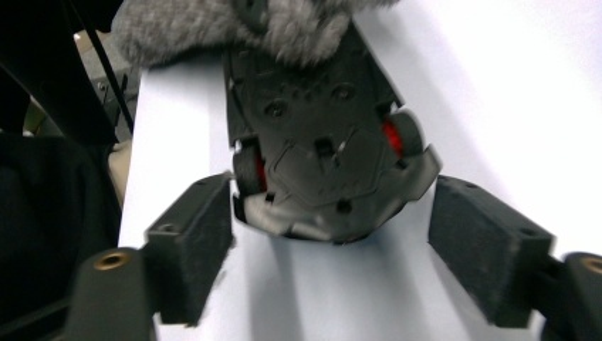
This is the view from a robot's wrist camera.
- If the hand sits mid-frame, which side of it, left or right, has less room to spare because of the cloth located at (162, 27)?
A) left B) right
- A
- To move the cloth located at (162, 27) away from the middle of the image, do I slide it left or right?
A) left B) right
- A
